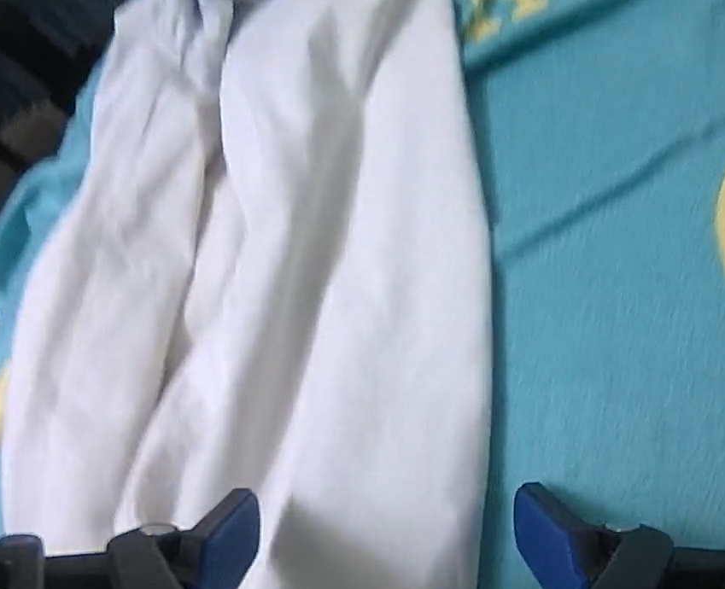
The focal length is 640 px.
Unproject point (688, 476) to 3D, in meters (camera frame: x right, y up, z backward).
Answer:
(0.083, -0.045, -0.143)

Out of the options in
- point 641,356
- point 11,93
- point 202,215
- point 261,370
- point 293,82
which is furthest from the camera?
point 11,93

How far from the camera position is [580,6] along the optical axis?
22.6 cm

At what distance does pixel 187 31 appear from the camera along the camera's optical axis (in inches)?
11.32

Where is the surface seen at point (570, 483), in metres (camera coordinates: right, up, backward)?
(0.056, -0.050, -0.158)

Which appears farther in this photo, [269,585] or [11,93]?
[11,93]

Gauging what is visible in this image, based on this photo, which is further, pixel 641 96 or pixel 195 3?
pixel 195 3

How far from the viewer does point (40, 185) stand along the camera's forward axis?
38.9 centimetres

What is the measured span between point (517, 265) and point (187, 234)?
5.56 inches

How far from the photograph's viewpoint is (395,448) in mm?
175

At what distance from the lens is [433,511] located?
0.16 metres

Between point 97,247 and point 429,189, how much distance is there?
156mm

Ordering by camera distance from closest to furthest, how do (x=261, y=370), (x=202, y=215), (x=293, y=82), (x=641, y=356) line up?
(x=641, y=356)
(x=261, y=370)
(x=293, y=82)
(x=202, y=215)

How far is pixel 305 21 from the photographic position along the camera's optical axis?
258 mm

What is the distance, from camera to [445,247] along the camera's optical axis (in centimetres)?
20.1

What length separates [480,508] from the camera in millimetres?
164

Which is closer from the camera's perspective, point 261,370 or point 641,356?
point 641,356

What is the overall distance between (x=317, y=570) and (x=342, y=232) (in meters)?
0.11

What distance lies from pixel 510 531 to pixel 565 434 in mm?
31

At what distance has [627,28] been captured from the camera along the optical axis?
21.8 centimetres

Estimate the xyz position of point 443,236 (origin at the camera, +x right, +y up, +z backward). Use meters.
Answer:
(0.026, 0.019, -0.203)

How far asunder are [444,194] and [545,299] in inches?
1.96

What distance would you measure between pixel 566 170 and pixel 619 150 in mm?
19
